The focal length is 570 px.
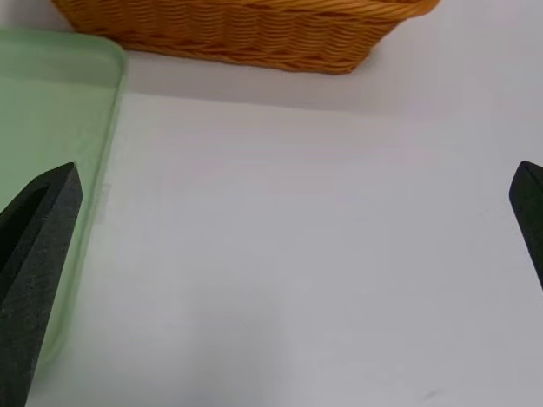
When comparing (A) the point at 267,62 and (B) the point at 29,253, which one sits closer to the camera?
(B) the point at 29,253

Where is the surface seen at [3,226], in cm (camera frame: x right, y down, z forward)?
(-4.6, 0.4, 9.3)

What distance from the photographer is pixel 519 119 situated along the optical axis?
0.44m

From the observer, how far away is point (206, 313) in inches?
12.38

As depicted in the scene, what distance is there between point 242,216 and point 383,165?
109mm

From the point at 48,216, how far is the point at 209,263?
23.6cm

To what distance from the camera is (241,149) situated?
1.267 ft

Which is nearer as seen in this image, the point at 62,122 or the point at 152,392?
the point at 152,392

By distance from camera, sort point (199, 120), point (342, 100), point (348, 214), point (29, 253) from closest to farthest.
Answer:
point (29, 253), point (348, 214), point (199, 120), point (342, 100)

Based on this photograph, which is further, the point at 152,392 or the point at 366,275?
the point at 366,275

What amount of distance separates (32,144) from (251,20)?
168mm

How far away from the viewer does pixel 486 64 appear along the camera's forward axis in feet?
1.55

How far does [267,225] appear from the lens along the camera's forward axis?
0.35 meters

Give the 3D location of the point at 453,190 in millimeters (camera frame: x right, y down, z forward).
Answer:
(124, -9, 390)

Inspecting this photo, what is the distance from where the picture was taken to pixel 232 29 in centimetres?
39.4

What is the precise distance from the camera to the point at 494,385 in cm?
31.3

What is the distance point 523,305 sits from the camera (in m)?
0.34

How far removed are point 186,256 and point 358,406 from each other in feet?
0.42

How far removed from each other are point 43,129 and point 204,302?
165 millimetres

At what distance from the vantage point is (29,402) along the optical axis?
10.80 inches

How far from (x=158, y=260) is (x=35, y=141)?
0.12 m

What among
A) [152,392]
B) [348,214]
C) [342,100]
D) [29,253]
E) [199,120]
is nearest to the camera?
[29,253]

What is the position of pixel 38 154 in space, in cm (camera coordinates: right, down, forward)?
(-15.2, -3.2, 35.9)
